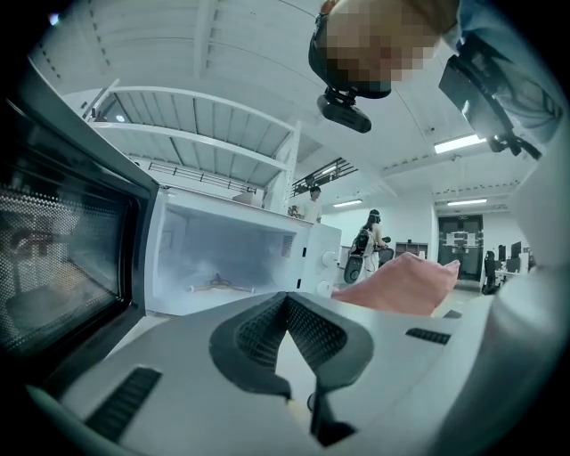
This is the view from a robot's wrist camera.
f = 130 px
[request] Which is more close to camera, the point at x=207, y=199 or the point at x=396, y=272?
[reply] the point at x=207, y=199
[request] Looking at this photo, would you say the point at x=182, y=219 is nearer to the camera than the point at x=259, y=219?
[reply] nope
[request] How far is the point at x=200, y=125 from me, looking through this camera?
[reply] approximately 104 centimeters
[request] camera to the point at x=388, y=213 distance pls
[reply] approximately 344 centimeters
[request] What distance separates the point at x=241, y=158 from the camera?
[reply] approximately 97 centimeters
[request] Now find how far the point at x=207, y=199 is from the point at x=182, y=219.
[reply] approximately 21 centimeters
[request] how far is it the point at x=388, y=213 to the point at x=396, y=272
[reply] approximately 415 centimeters
